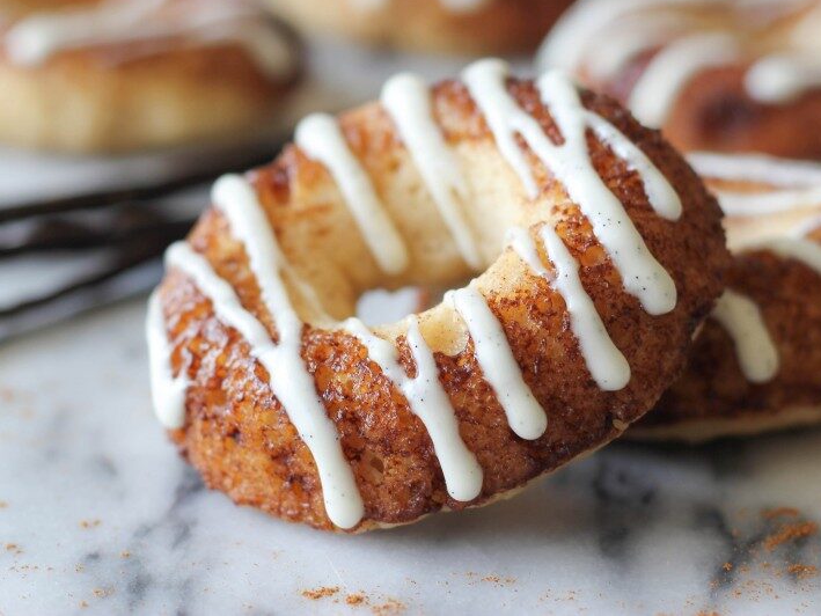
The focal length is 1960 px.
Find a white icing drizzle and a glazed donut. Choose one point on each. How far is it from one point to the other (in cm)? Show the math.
White icing drizzle: pixel (287, 350), depth ≈ 26.0 cm
Glazed donut: pixel (463, 352), depth ≈ 25.5 cm
Difference in the image plane ≈ 2.3 cm
Depth difference = 26.0 - 25.5 = 0.5 cm
Straight-line distance = √(difference in the image plane² + depth difference²) = √(2.3² + 0.5²) = 2.4 cm
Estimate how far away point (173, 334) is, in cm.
27.4
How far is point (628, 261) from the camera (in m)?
0.26
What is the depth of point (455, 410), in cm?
25.2
